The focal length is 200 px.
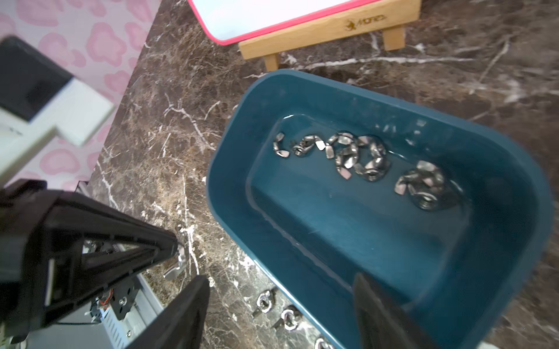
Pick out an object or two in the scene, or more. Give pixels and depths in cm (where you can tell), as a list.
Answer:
- box [348, 230]: 20.3 cm
- wing nut [181, 253]

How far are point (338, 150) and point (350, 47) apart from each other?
0.125 metres

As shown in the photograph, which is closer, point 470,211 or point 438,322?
point 438,322

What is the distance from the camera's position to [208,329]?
266mm

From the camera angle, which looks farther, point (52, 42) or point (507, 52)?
point (52, 42)

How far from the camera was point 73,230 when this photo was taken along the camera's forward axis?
0.108 meters

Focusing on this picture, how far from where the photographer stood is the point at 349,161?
210 millimetres

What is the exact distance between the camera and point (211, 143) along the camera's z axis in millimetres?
331

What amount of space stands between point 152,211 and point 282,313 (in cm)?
29.9

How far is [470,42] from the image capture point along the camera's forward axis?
18.5 cm

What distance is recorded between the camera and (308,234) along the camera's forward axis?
0.221m

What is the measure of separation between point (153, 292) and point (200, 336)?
322 mm

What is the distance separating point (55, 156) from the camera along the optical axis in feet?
1.636

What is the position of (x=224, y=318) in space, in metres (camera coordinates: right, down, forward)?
(-0.070, 0.176, 0.258)

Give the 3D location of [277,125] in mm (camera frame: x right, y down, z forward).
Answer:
(1, -61, 259)

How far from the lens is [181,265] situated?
1.022 feet

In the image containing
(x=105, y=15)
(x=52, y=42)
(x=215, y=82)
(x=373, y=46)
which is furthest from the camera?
(x=105, y=15)

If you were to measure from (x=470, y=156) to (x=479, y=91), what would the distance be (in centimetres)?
8.1
